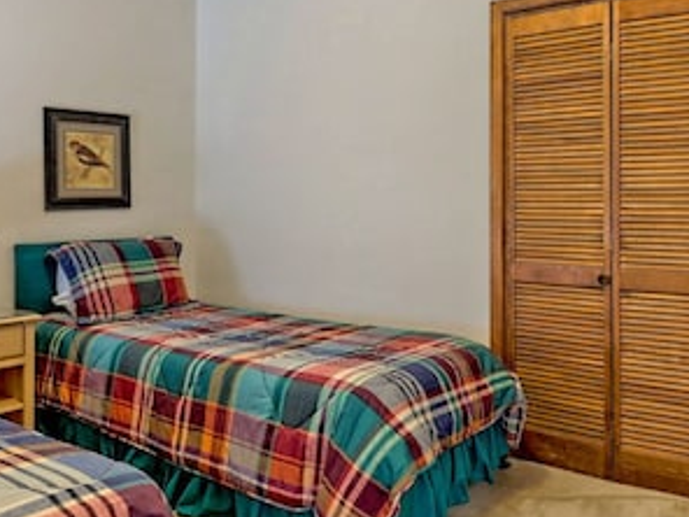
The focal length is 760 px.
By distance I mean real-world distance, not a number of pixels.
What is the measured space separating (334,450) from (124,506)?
40.6 inches

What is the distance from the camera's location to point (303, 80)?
418 cm

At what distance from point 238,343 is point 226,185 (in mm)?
1663

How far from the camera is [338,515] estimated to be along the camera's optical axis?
7.97ft

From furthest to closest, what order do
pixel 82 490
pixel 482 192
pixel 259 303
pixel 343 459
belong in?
1. pixel 259 303
2. pixel 482 192
3. pixel 343 459
4. pixel 82 490

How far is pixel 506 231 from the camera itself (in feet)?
11.5

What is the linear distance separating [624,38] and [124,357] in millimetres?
2457

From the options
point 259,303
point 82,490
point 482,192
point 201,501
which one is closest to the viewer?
point 82,490

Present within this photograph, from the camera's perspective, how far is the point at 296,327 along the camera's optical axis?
3.56 m

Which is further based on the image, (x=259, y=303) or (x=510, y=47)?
(x=259, y=303)

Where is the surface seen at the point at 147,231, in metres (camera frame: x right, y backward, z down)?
(-1.18, -4.50, -0.17)

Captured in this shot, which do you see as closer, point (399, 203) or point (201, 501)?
point (201, 501)

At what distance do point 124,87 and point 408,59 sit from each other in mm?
1674

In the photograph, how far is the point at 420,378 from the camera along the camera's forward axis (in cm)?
275

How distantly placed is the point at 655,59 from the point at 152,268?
2602mm

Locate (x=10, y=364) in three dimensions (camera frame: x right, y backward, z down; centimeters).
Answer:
(-145, -330, 45)

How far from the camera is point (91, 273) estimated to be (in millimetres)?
3708

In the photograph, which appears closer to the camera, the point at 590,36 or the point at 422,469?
the point at 422,469

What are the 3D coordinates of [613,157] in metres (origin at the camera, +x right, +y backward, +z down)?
(1.13, -3.21, -0.43)

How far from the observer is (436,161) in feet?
12.2

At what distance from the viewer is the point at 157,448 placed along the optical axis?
118 inches

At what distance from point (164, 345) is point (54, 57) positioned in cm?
184

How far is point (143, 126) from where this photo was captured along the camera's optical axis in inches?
174
